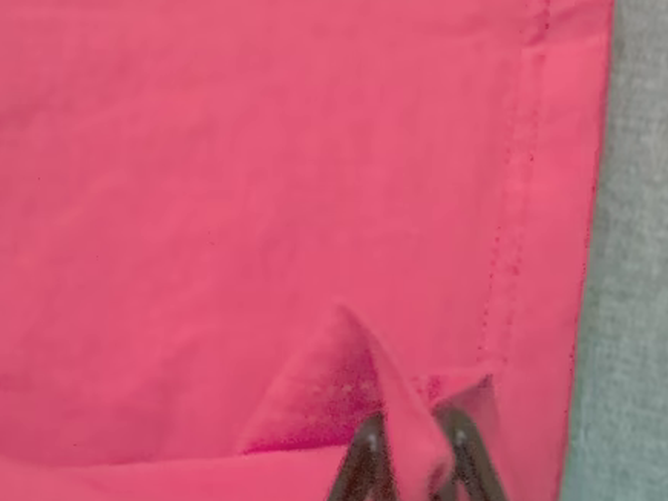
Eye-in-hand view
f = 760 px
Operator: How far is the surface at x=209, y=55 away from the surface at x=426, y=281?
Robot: about 6.8 cm
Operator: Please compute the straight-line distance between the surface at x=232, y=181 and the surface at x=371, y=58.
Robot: about 3.9 cm
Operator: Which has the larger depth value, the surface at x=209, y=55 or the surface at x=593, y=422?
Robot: the surface at x=209, y=55
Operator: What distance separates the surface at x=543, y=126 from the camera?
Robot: about 15.5 cm
